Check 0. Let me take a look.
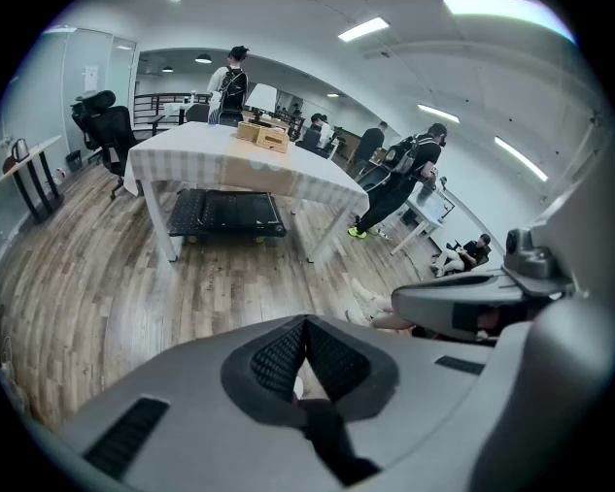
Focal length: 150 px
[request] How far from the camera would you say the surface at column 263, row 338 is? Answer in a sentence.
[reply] In camera coordinates, the surface at column 263, row 338 has a depth of 6.9cm.
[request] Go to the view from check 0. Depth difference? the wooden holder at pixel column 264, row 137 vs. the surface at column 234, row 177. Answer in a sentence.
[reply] Along the optical axis, the wooden holder at pixel column 264, row 137 is offset behind the surface at column 234, row 177 by 14.8cm.
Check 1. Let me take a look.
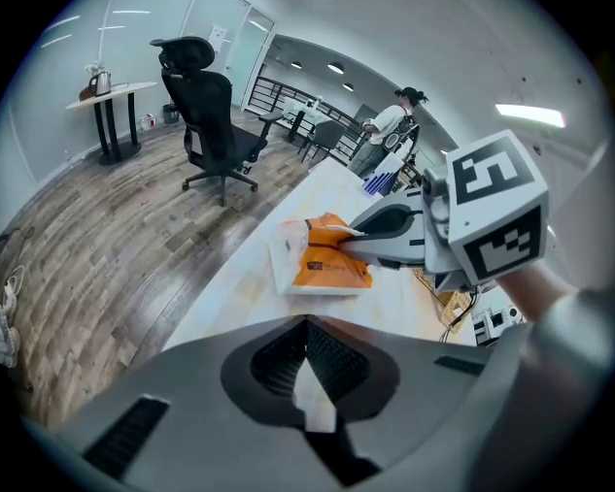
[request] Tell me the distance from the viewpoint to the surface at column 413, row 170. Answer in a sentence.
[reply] From the viewpoint of this photo, the surface at column 413, row 170 is 292.4cm away.
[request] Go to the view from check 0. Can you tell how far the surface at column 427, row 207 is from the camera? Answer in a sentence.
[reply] The range from the camera to the surface at column 427, row 207 is 174.4cm.
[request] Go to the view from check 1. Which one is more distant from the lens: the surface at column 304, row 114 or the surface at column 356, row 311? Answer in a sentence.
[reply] From the camera's viewpoint, the farther of the surface at column 304, row 114 and the surface at column 356, row 311 is the surface at column 304, row 114.
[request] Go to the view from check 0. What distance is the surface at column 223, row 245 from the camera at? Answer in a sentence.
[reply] The surface at column 223, row 245 sits 108.9cm from the camera.
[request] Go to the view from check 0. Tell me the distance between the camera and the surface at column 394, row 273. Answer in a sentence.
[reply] Looking through the camera, the surface at column 394, row 273 is about 182.2cm away.
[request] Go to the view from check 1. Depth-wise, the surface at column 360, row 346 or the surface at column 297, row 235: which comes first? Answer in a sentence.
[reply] Between the surface at column 360, row 346 and the surface at column 297, row 235, the one closer to the camera is the surface at column 360, row 346.
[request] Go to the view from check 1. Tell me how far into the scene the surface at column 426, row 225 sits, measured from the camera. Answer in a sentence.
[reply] The estimated depth of the surface at column 426, row 225 from the camera is 10.8cm.
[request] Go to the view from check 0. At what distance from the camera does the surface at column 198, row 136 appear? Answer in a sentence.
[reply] From where the picture was taken, the surface at column 198, row 136 is about 53.9cm away.
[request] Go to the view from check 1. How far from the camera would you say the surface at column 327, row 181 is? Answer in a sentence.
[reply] Relative to the camera, the surface at column 327, row 181 sits at a depth of 43.6cm.
